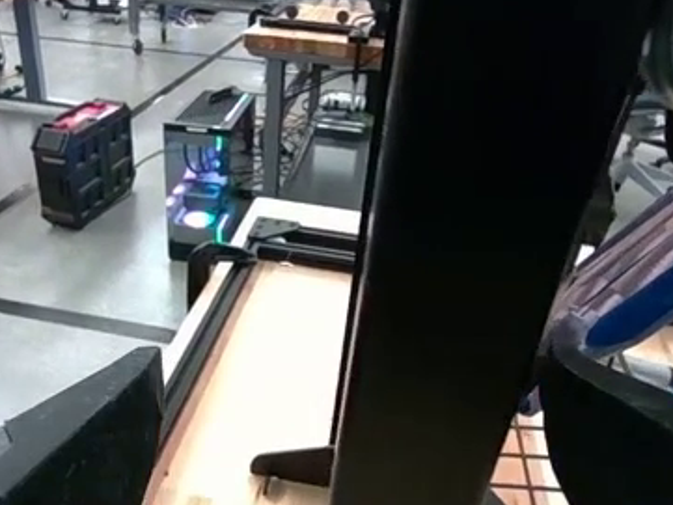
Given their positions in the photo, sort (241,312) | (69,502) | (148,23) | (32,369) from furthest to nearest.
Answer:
(148,23) > (32,369) > (241,312) > (69,502)

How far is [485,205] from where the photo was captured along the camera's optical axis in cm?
7.6

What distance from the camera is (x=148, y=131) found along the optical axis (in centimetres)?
329.1

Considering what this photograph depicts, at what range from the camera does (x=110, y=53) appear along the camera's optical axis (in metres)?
4.713

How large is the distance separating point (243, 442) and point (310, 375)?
0.356 ft

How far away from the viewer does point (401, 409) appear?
0.089 metres

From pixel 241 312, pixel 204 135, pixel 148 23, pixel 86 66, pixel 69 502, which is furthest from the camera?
pixel 148 23

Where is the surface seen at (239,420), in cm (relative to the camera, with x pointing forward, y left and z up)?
(52.7, 8.7, -14.9)

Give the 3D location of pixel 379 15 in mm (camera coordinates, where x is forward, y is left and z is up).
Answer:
(1922, -129, 739)

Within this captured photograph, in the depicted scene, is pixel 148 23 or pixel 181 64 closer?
pixel 181 64

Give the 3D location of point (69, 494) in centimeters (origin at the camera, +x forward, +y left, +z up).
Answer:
(6.8, 3.2, -2.9)

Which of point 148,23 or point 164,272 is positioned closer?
point 164,272

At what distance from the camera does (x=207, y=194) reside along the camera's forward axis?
217.9 centimetres

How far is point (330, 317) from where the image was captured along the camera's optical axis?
67.8cm

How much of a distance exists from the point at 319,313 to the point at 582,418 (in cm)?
59.5

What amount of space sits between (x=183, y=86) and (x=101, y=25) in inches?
69.76

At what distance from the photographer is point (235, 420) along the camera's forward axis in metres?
0.527

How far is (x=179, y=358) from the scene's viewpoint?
57.4cm

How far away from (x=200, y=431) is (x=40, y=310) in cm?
161.8

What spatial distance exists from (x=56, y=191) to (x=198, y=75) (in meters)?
2.230

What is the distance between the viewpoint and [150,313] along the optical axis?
6.313 ft

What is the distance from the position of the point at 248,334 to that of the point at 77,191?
1.913 meters
